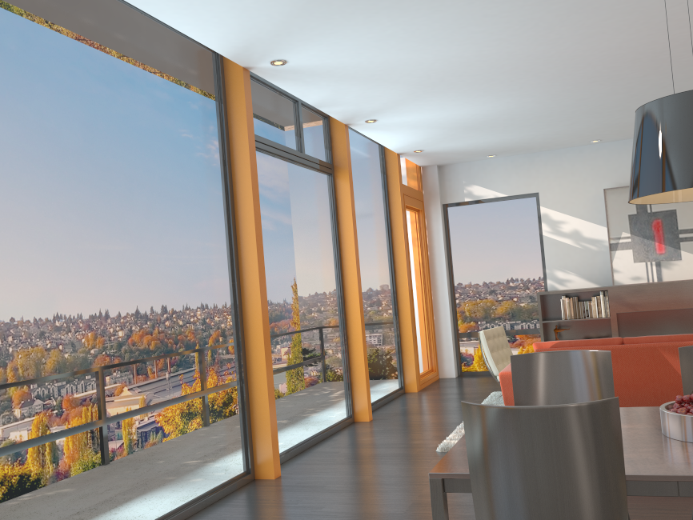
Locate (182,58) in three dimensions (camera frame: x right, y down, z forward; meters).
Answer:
(-1.16, -1.43, 5.04)

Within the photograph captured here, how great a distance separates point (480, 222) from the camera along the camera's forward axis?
413 inches

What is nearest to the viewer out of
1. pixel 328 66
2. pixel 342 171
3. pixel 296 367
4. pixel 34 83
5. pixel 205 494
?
pixel 34 83

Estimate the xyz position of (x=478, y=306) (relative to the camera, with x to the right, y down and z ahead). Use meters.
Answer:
(1.96, 0.68, 10.47)

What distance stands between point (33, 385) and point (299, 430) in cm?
312

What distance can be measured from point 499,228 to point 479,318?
4.47ft

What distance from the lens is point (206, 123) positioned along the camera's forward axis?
208 inches

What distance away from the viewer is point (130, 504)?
406 centimetres

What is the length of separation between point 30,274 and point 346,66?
3.10 metres

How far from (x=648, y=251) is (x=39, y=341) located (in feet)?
26.3

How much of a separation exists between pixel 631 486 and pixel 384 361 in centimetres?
653

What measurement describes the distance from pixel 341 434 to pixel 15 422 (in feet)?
12.7

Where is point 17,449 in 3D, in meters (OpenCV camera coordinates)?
(-1.55, 0.89, 3.35)

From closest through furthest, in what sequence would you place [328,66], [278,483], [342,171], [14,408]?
[14,408] → [278,483] → [328,66] → [342,171]

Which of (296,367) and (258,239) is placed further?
(296,367)

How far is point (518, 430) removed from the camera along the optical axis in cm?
207

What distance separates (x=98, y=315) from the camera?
13.0ft

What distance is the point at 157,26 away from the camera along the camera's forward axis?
478cm

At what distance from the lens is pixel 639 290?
9.01 m

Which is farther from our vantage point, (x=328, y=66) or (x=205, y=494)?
(x=328, y=66)

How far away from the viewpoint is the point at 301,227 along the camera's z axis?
6707mm

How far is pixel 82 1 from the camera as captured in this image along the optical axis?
4.11m

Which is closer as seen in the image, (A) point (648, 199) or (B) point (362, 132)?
(A) point (648, 199)
